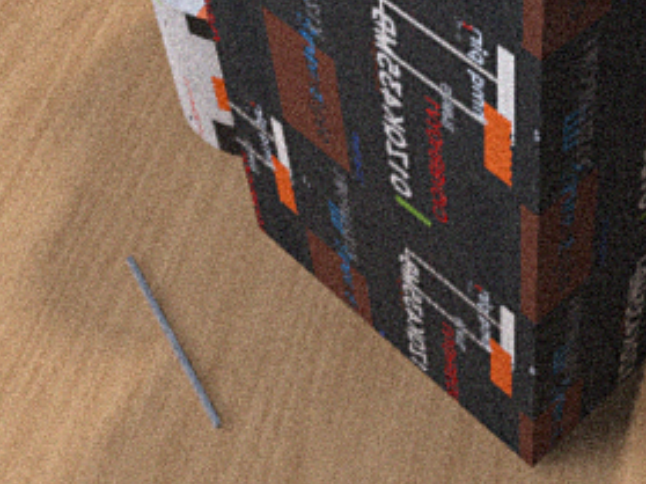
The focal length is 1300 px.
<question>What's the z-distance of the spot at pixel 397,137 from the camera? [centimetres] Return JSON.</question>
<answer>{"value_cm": 37}</answer>
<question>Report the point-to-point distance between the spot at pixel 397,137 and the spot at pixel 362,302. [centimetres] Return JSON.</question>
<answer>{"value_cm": 12}</answer>
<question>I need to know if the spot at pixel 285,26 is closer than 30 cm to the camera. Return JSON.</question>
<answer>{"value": false}</answer>
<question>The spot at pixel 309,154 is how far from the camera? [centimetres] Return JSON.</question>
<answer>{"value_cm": 43}</answer>
